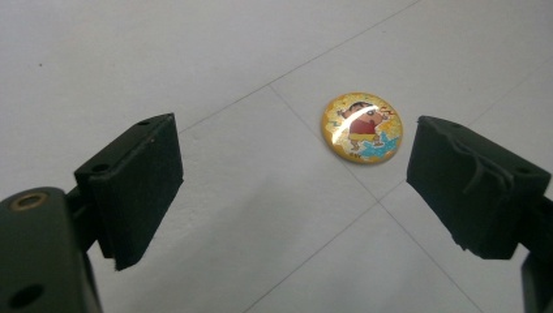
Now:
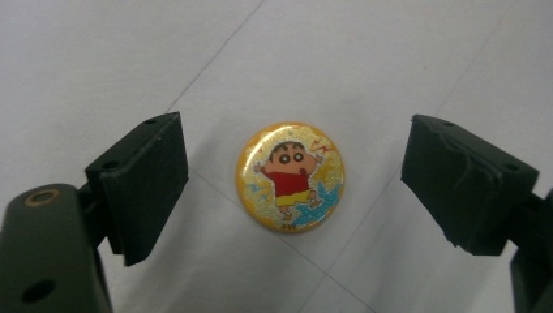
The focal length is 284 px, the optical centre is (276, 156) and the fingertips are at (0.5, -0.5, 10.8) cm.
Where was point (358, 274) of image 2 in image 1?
[405, 209]
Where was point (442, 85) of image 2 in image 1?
[483, 102]
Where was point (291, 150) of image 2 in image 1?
[365, 107]
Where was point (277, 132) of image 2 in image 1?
[356, 95]
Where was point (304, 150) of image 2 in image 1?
[375, 110]
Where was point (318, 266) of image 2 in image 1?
[372, 194]
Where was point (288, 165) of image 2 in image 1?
[362, 116]
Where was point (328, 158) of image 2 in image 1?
[391, 118]
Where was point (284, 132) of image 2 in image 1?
[362, 96]
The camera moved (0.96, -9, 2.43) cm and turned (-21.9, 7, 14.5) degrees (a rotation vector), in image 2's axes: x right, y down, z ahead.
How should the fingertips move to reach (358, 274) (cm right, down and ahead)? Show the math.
Same point in image 1: (405, 209)
Lens distortion: small
With the camera's turn undone = (405, 209) rotated by (21.9, -7, -14.5) degrees = (363, 71)
Shift in y = 71 - 274 = -203 px
Pixels from centre = 71 - 156 = -85 px
Depth = (focal length × move down - pixels from centre × move ahead) / shift = (284 × (-9) - (-85) × 2.43) / (-203) = (-2556 - (-206.55)) / (-203) = -2349.45 / (-203) = 11.6 cm
Right of the camera = (x - centre x) × depth / focal length = (358 - 276) × 11.6 / 284 = 3.3 cm
Down from the camera = (y - centre y) × depth / focal length = (274 - 156) × 11.6 / 284 = 4.8 cm
From the fingertips = (right, down, depth) - fingertips = (3.3, 4.8, 11.6) - (0.5, -0.5, 10.8) = (2.8, 5.3, 0.8) cm
Would the fingertips close on that exact spot? no
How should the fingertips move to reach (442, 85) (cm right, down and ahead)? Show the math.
Same point in image 1: (483, 102)
Lens distortion: small
With the camera's turn undone = (483, 102) rotated by (21.9, -7, -14.5) degrees = (432, -71)
Shift in y = -71 - 85 = -156 px
Pixels from centre = -71 - 156 = -227 px
Depth = (focal length × move down - pixels from centre × move ahead) / shift = (284 × (-9) - (-227) × 2.43) / (-156) = (-2556 - (-551.61)) / (-156) = -2004.39 / (-156) = 12.8 cm
Right of the camera = (x - centre x) × depth / focal length = (442 - 276) × 12.8 / 284 = 7.5 cm
Down from the camera = (y - centre y) × depth / focal length = (85 - 156) × 12.8 / 284 = -3.2 cm
From the fingertips = (right, down, depth) - fingertips = (7.5, -3.2, 12.8) - (0.5, -0.5, 10.8) = (7.0, -2.7, 2.0) cm
Would the fingertips close on that exact spot? no
